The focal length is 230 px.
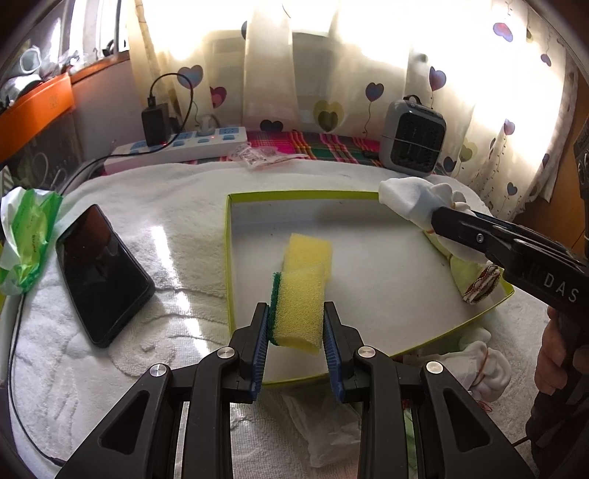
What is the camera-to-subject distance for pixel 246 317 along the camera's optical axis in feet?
0.492

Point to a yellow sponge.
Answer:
(299, 308)

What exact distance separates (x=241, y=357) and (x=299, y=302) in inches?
1.73

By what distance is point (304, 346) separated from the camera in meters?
0.104

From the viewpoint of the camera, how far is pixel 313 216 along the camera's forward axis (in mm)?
216

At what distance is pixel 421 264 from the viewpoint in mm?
203

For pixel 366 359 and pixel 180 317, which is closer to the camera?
pixel 366 359

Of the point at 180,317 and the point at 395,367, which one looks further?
the point at 180,317

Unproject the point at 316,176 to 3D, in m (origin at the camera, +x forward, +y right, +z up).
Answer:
(0.280, 0.029, 0.095)

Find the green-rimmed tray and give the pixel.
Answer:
(230, 258)

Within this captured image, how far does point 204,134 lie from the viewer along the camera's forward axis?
32.1cm

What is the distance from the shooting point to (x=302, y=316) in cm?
10.6

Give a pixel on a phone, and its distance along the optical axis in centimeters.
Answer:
(103, 273), 14.2 centimeters

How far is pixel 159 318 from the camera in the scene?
0.471 ft

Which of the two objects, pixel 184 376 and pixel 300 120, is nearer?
pixel 184 376

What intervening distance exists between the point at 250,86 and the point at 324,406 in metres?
0.442

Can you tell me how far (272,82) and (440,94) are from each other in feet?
1.305

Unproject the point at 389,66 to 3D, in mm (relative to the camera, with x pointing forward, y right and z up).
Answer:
(300, 184, 354)

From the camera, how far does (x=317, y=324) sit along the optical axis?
0.342ft

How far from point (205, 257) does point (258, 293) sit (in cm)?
5.7
